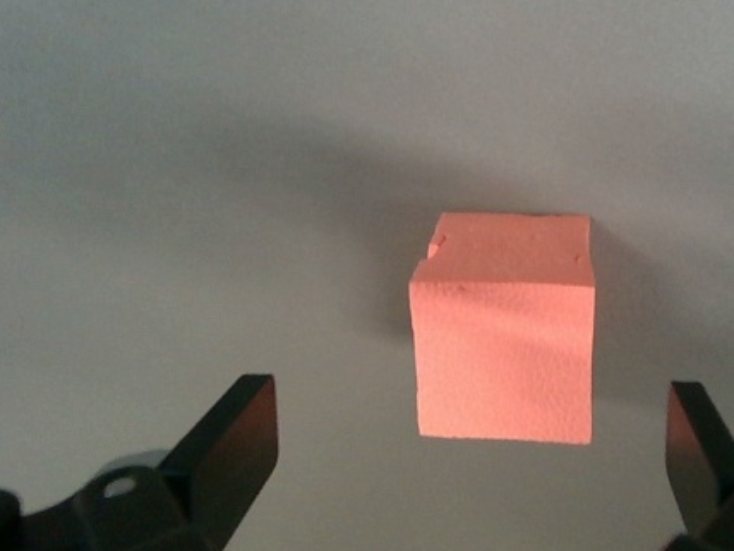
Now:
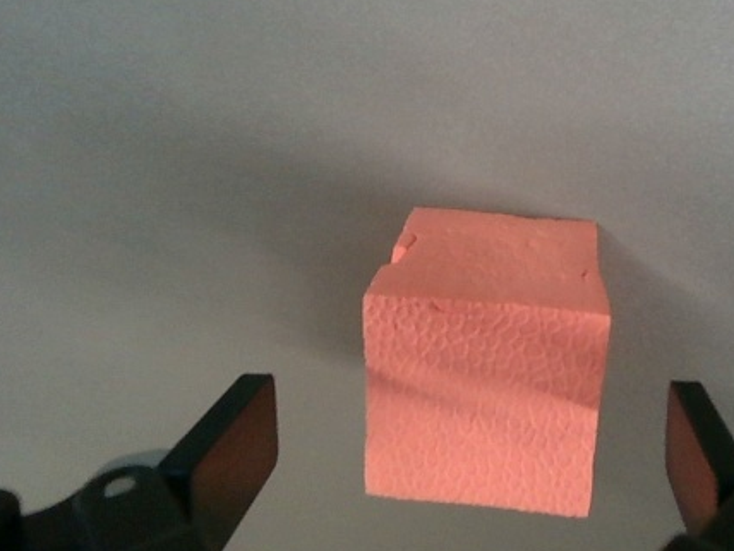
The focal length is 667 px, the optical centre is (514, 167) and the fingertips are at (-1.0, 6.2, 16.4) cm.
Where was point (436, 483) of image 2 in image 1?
[472, 423]
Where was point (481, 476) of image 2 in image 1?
[506, 416]
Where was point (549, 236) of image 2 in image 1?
[550, 229]
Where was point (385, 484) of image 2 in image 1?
[433, 426]
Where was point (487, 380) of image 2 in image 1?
[506, 342]
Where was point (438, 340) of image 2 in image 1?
[467, 314]
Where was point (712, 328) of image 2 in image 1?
[693, 297]
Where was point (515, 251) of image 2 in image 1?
[523, 243]
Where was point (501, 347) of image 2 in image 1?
[515, 316]
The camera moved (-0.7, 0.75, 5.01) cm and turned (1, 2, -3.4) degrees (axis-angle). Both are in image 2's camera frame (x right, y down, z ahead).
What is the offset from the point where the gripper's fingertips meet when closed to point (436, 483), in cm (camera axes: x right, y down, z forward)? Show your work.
Match in image 1: (472, 423)
Lens distortion: small
With the camera's turn undone = (472, 423) rotated by (-1, -2, 3.4) degrees = (433, 434)
Disparity in y = 434 - 483 = -49 px
Pixels from centre = 434 - 167 = 267 px
Depth = (focal length * move down - pixels from centre * move ahead) / disparity = (667 * 0.75 - 267 * 5.01) / (-49) = (500.25 - 1337.67) / (-49) = -837.42 / (-49) = 17.1 cm
Right of the camera = (x - centre x) * depth / focal length = (436 - 514) * 17.1 / 667 = -2.0 cm
Down from the camera = (y - centre y) * depth / focal length = (483 - 167) * 17.1 / 667 = 8.1 cm
Offset = (right, down, depth) - fingertips = (-2.0, 8.1, 17.1) - (-1.0, 6.2, 16.4) = (-1.0, 1.9, 0.7) cm
If I closed now, would that point be between the fingertips? no
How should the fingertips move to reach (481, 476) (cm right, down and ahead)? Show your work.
Match in image 1: (506, 416)
Lens distortion: small
With the camera's turn undone = (506, 416) rotated by (-1, -2, 3.4) degrees = (467, 428)
Disparity in y = 428 - 476 = -48 px
Pixels from centre = 428 - 167 = 261 px
Depth = (focal length * move down - pixels from centre * move ahead) / disparity = (667 * 0.75 - 261 * 5.01) / (-48) = (500.25 - 1307.61) / (-48) = -807.36 / (-48) = 16.8 cm
Right of the camera = (x - centre x) * depth / focal length = (481 - 514) * 16.8 / 667 = -0.8 cm
Down from the camera = (y - centre y) * depth / focal length = (476 - 167) * 16.8 / 667 = 7.8 cm
Offset = (right, down, depth) - fingertips = (-0.8, 7.8, 16.8) - (-1.0, 6.2, 16.4) = (0.2, 1.6, 0.4) cm
If I closed now, would that point be between the fingertips? maybe
